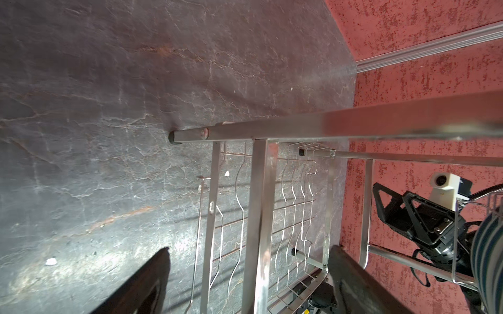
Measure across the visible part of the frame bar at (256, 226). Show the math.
Physical span ≈ 1.7 cm
Edges: (247, 226), (271, 227)
Span in pixels = √((271 − 247)² + (227 − 226)²) = 24 px
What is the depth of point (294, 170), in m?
0.42
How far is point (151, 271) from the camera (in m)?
0.08
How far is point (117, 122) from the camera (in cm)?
17.4
